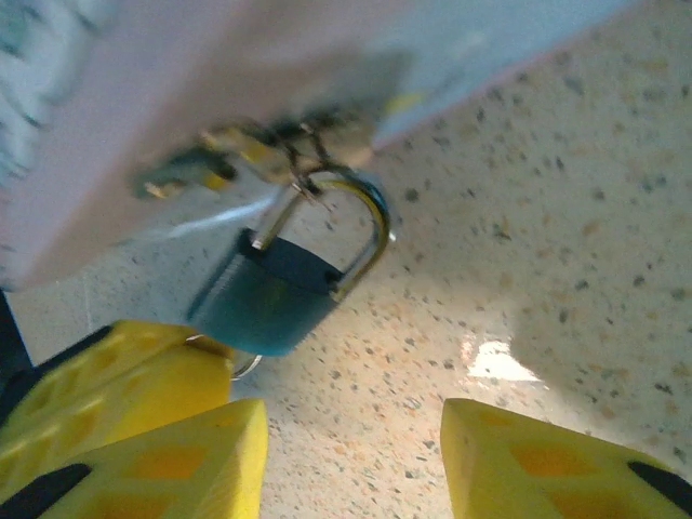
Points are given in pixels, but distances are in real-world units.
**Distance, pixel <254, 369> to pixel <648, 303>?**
Close to 5.6 in.

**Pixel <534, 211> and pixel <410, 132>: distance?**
They're about 1.4 in apart.

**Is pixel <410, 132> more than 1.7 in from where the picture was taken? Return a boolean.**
true

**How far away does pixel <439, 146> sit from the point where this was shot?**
Approximately 3.9 in.

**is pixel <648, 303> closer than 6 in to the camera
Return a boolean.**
true

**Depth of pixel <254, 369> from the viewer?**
Approximately 7.1 in.

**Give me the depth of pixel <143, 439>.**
The depth is 2.8 in.

